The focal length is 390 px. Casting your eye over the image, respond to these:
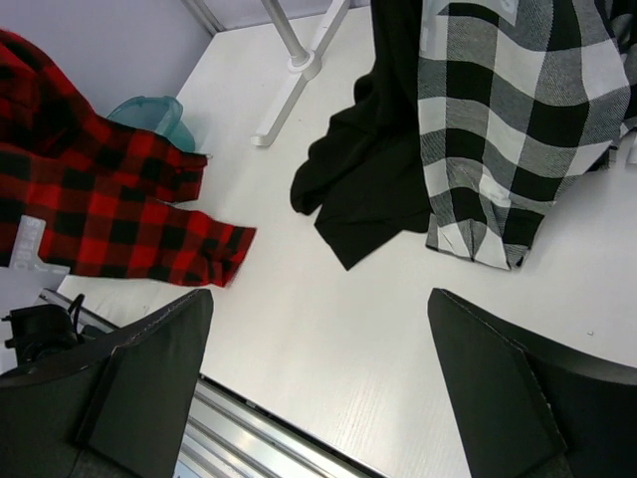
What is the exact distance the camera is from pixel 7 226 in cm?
44.6

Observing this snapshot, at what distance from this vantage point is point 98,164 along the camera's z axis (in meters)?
0.608

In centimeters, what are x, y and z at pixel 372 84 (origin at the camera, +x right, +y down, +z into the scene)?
(6.6, -20.9, 51.1)

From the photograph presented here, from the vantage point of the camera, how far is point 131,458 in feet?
0.289

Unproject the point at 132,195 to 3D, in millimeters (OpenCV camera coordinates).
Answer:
(-257, -65, 525)

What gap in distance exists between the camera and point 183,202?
70.2 centimetres

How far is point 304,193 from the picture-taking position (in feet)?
1.758

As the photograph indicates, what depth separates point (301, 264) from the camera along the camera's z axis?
1.739ft

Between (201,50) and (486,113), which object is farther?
(201,50)

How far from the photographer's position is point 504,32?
0.246 metres

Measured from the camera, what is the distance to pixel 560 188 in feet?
1.048

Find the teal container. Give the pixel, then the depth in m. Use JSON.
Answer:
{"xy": [149, 112], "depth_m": 0.813}

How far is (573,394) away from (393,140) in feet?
1.510

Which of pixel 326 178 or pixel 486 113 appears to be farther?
pixel 326 178

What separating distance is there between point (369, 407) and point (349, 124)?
1.190ft

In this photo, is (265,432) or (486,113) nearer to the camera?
(486,113)

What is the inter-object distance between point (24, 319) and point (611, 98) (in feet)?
2.162

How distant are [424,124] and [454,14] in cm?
10.0
